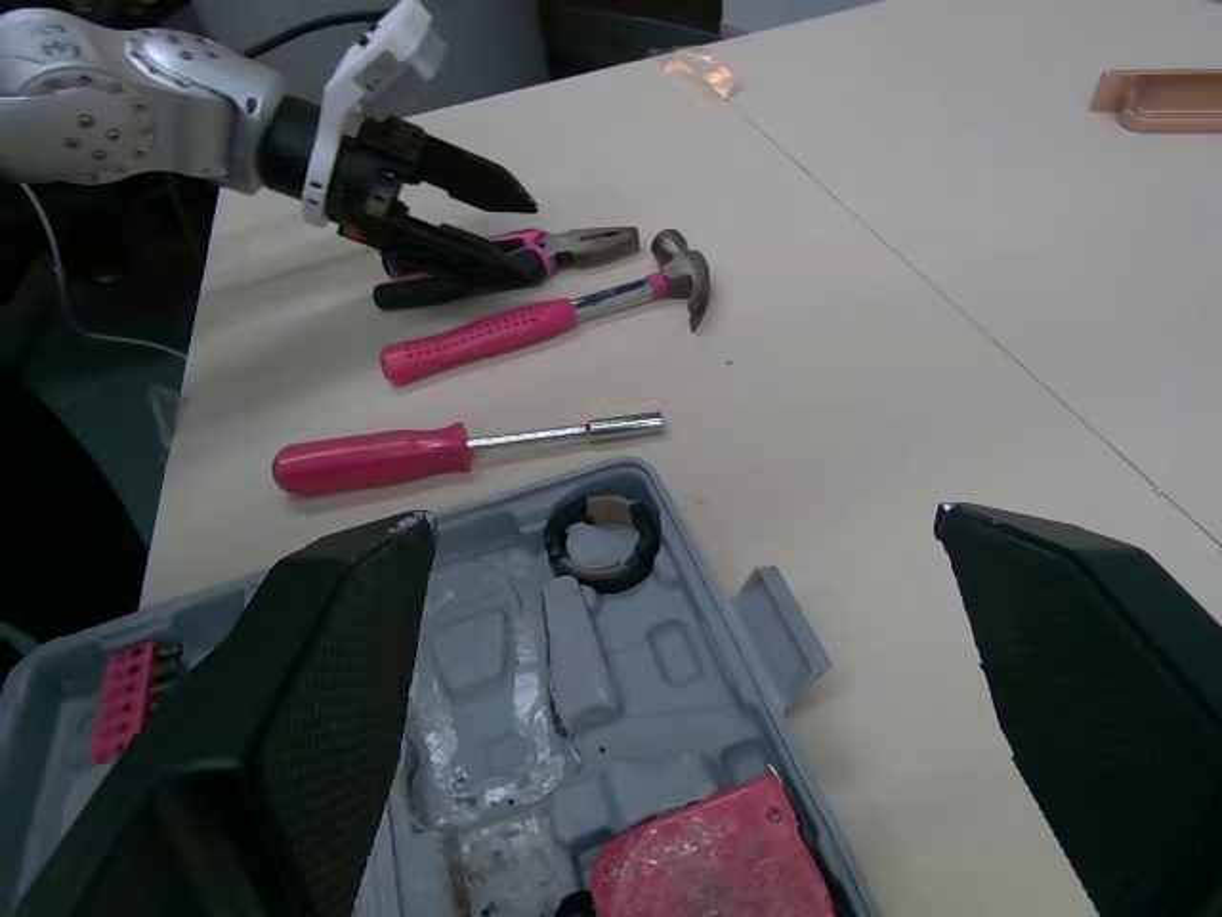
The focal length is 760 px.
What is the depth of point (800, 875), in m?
0.19
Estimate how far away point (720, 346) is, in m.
0.39
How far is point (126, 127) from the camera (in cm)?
32.9
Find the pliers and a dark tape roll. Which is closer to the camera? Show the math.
Pliers: pixel (541, 253), depth ≈ 43.9 cm
Dark tape roll: pixel (596, 511), depth ≈ 29.6 cm
Compare the depths: 29.6 < 43.9
Closer to the camera: dark tape roll
